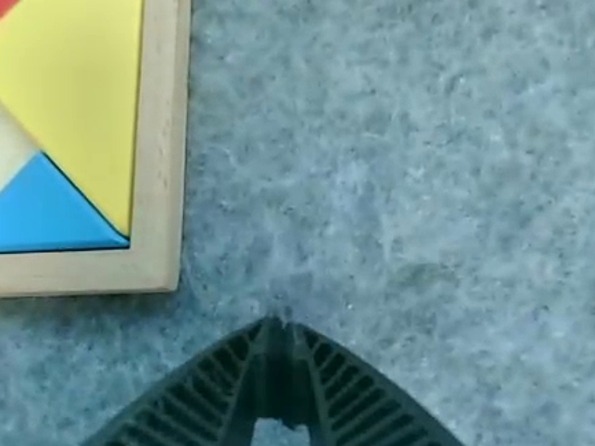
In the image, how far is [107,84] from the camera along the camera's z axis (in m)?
0.16

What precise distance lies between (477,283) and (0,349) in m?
0.12

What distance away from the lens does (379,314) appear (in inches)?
5.58

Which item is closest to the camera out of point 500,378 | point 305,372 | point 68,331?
point 305,372

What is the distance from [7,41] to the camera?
16.4 centimetres

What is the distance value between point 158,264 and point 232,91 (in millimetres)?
49

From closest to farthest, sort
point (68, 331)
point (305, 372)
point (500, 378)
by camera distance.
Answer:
point (305, 372) → point (500, 378) → point (68, 331)

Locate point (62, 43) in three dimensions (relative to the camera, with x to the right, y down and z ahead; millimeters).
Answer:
(-60, -46, 161)

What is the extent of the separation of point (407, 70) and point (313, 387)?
8.4cm

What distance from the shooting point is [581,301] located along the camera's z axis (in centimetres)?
13.4

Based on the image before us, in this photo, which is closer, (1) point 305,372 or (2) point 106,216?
(1) point 305,372

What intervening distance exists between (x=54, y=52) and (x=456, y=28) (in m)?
0.10

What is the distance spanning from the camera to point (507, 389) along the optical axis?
0.13 m

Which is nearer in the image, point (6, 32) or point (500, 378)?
point (500, 378)

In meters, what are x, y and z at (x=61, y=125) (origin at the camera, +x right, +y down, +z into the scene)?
(-0.058, -0.024, 0.156)

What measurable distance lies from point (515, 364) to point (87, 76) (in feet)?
0.40

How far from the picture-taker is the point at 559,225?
0.453ft

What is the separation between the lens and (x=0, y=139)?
0.17 meters

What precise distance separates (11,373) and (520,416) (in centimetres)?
12.0

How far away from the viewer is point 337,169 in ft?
0.49

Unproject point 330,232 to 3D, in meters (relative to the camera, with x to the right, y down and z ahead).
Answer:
(0.008, 0.002, 0.148)

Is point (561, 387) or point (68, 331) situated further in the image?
point (68, 331)

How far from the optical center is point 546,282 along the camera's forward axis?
13.6 cm
